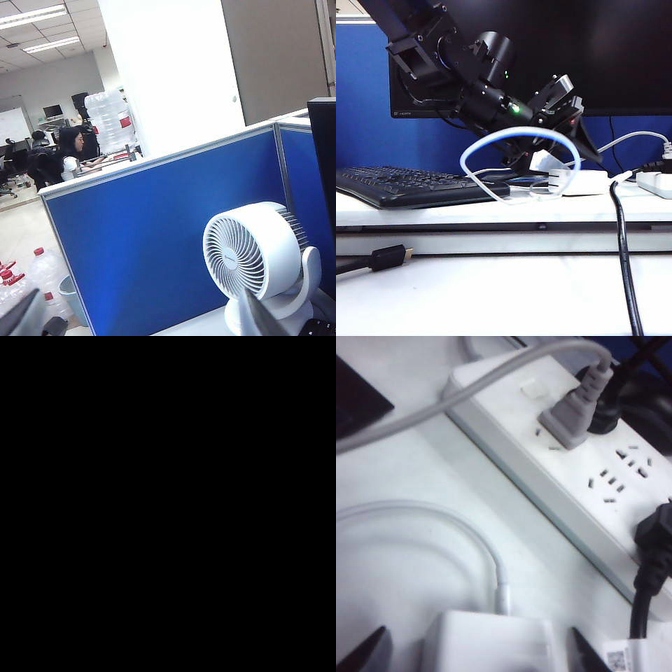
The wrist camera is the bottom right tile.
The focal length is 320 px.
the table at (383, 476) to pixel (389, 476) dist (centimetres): 0.3
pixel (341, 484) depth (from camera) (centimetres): 14.9
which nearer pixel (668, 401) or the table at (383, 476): table at (383, 476)
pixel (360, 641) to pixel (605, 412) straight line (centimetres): 17.1
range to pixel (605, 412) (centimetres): 19.1
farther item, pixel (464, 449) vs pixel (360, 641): pixel (464, 449)
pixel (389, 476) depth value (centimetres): 16.1
